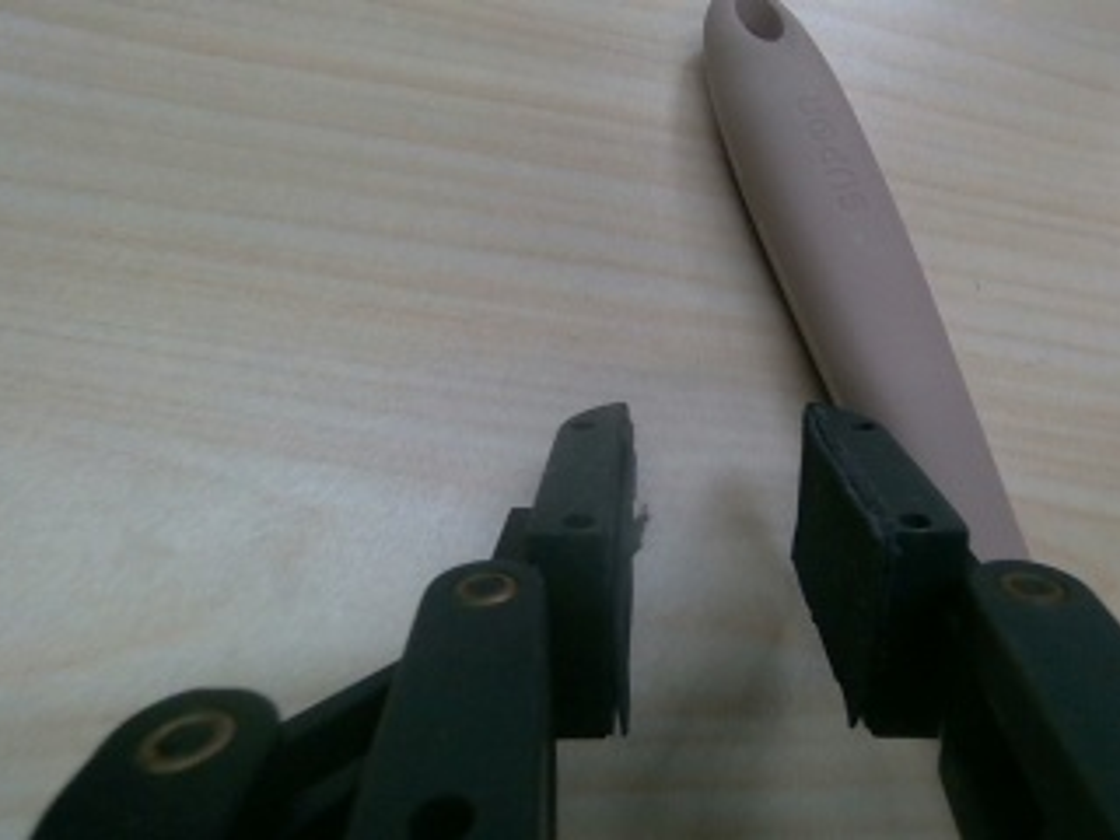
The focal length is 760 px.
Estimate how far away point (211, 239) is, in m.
0.118
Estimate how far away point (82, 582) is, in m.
0.100
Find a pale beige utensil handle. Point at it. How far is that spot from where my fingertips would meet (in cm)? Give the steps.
Where the fingertips would meet: at (710, 470), depth ≈ 11.4 cm
Pale beige utensil handle: at (831, 232), depth ≈ 12.3 cm
Forward = object depth − fingertip depth = 12.3 − 11.4 = 0.9 cm
Right of the fingertips ≈ 2.0 cm
Down from the fingertips ≈ -3.8 cm
Total distance = √(forward² + right² + down²) = √(0.9² + 2.0² + (-3.8)²) = 4.4 cm
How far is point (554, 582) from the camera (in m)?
0.072
